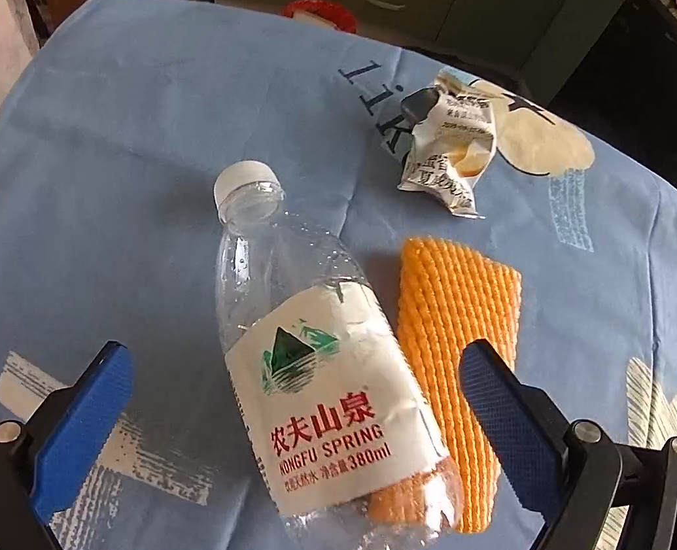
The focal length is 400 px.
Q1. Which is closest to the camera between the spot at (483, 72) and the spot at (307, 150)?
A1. spot at (307, 150)

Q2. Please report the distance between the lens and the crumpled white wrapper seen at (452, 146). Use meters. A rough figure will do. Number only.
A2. 0.21

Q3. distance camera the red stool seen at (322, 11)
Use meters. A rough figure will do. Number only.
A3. 1.13

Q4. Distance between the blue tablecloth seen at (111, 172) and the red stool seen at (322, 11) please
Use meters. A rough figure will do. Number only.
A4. 1.25

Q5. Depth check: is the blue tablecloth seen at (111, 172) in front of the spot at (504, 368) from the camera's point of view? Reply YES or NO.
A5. NO

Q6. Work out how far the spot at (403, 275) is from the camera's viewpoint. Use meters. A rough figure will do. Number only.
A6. 0.20

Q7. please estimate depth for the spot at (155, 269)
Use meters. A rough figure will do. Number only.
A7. 0.18

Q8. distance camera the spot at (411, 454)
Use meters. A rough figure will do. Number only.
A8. 0.11

